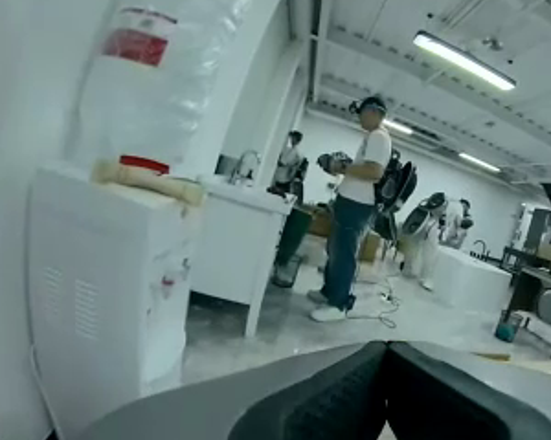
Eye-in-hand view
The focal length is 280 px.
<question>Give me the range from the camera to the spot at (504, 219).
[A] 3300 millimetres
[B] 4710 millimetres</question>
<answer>[A] 3300 millimetres</answer>
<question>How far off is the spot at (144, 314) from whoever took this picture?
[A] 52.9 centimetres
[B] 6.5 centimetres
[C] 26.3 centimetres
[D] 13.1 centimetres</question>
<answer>[A] 52.9 centimetres</answer>
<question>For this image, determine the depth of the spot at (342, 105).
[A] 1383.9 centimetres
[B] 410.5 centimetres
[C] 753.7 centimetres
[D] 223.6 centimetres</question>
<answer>[B] 410.5 centimetres</answer>
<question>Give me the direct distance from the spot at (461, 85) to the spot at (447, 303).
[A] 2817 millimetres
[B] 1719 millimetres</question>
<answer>[A] 2817 millimetres</answer>
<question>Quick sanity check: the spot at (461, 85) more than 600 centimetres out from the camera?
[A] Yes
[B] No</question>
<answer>[B] No</answer>
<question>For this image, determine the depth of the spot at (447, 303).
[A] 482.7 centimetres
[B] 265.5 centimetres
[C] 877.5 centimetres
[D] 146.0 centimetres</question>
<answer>[B] 265.5 centimetres</answer>
